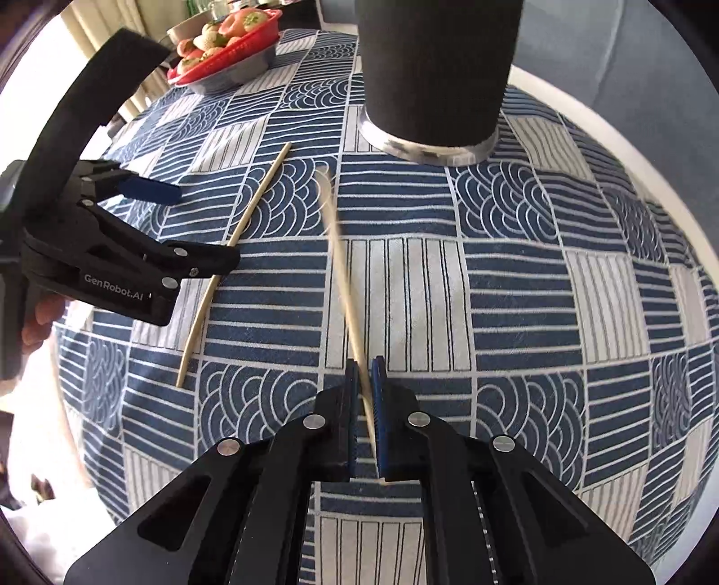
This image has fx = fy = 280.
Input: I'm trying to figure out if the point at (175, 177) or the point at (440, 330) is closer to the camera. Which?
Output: point at (440, 330)
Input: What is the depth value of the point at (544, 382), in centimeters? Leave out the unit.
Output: 11.5
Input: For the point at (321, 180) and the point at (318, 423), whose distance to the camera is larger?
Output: point at (321, 180)
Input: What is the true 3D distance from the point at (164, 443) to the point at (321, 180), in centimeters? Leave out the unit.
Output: 19.9
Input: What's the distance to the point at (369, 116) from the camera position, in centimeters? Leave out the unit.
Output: 17.6
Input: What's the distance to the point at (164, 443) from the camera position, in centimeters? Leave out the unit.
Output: 12.1
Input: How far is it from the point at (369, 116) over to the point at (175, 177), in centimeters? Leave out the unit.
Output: 18.5
